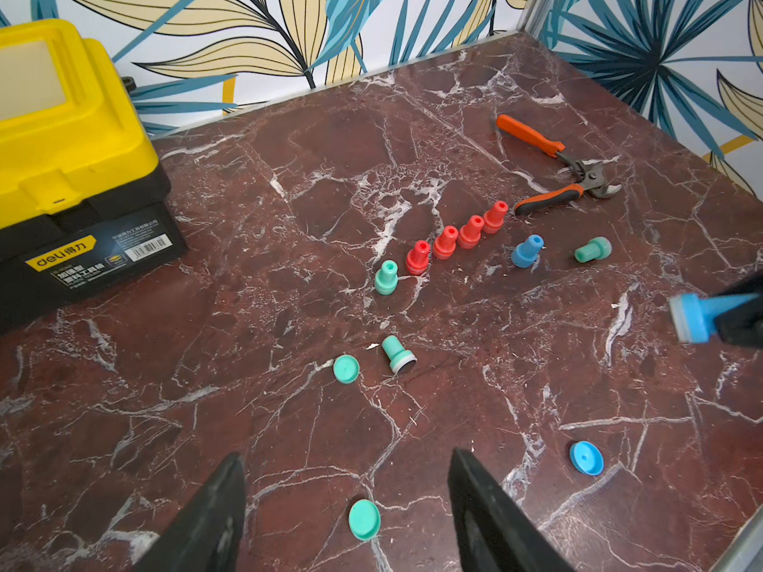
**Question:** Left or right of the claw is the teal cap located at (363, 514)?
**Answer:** Looks like right.

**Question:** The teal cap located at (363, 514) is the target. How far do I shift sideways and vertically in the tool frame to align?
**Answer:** It's 1.3 centimeters to the right and 20.9 centimeters down in the gripper's frame.

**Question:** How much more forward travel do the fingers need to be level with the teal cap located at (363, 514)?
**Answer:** That'd be 10.4 centimeters.

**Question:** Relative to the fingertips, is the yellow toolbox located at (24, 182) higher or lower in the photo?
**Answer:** In the photo, the yellow toolbox located at (24, 182) appears higher than the fingertips.

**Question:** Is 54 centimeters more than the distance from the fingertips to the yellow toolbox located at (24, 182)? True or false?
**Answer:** True

